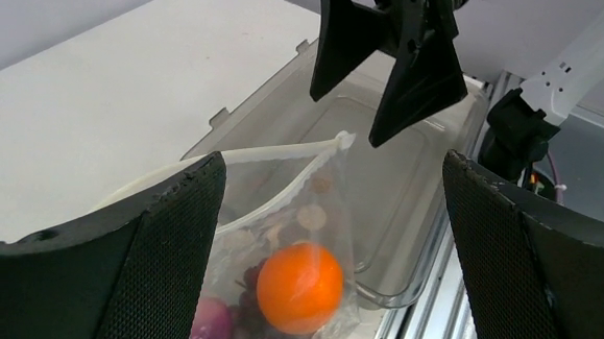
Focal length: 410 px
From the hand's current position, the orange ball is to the left.
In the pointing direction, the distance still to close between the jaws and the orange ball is 25 millimeters.
